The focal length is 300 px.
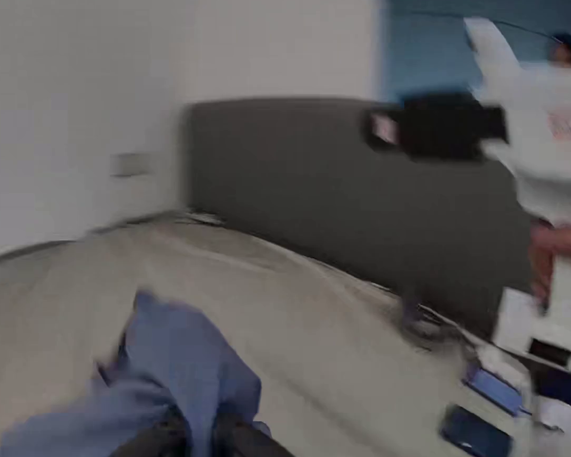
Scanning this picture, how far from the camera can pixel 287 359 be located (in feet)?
1.75

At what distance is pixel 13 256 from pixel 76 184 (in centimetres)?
37.4

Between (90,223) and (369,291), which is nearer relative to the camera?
(369,291)

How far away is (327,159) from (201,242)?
509 millimetres

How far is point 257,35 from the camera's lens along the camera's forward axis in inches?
38.41

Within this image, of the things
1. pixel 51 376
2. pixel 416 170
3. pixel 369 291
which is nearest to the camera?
pixel 51 376

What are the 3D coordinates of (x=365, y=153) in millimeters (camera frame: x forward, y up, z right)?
(783, 200, 216)

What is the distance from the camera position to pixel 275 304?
2.331ft

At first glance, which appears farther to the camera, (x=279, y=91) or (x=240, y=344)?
(x=279, y=91)

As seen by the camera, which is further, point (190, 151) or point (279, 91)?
point (190, 151)

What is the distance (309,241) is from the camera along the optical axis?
3.159 feet

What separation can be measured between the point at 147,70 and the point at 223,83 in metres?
0.32

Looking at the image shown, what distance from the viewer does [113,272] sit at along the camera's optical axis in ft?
2.49

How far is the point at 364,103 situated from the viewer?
0.76m

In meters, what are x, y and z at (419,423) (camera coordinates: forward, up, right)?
(0.418, -0.311, 0.254)

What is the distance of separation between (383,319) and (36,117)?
1247 millimetres

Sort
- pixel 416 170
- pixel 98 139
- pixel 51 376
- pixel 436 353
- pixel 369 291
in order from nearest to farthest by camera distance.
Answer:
pixel 51 376 < pixel 436 353 < pixel 416 170 < pixel 369 291 < pixel 98 139

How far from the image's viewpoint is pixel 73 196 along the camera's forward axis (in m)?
0.94

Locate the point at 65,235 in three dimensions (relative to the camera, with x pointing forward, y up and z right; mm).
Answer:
(939, 0, -839)

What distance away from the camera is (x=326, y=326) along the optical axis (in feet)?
2.13

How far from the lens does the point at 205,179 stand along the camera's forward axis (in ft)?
4.00

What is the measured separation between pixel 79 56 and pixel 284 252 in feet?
3.41

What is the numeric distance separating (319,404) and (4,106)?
123.3cm
